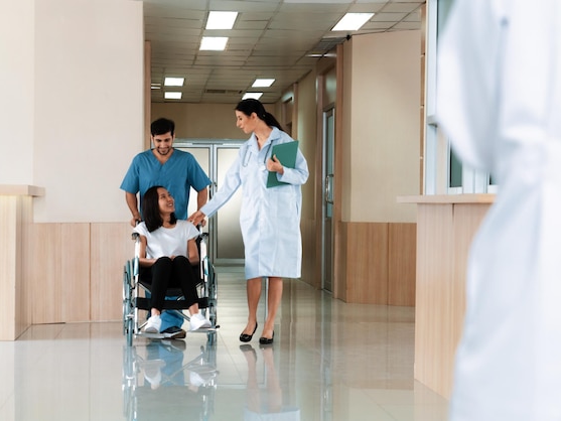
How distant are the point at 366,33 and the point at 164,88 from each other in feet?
18.3

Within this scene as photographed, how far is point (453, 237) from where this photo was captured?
408 centimetres

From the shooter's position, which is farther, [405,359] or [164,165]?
[164,165]

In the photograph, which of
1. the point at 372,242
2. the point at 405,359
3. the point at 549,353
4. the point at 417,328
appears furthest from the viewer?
the point at 372,242

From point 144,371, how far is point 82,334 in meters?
1.75

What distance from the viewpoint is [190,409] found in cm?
401

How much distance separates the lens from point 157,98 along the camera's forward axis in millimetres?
15762

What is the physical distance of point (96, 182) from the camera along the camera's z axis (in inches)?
295

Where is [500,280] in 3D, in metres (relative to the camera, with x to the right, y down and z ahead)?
(0.25, 0.08, 1.07)

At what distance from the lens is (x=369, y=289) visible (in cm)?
930

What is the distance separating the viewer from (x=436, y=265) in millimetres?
4333

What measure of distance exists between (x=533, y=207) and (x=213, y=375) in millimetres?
3982

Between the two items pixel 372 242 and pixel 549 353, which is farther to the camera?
pixel 372 242

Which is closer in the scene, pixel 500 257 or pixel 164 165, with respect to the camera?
pixel 500 257

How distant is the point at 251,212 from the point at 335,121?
400cm

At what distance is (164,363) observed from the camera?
17.4 ft

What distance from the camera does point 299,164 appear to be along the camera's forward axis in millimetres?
5941

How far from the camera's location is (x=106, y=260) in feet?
24.3

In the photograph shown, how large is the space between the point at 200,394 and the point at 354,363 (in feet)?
4.19

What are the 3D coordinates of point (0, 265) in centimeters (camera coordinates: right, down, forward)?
(-187, 37, 628)

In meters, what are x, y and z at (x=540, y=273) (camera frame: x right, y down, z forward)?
(0.29, 0.07, 1.04)

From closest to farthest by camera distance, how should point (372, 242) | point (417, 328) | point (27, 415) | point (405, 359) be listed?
point (27, 415), point (417, 328), point (405, 359), point (372, 242)

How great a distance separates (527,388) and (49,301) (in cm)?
662
